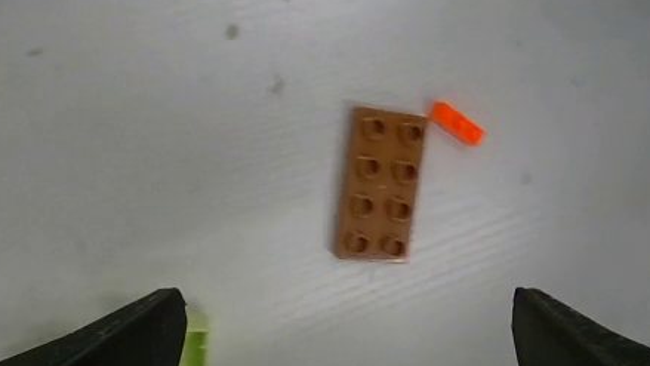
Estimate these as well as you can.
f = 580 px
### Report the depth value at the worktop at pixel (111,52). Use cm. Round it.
21 centimetres

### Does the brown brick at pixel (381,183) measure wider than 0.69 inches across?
yep

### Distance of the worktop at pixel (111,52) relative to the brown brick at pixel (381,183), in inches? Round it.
4 inches

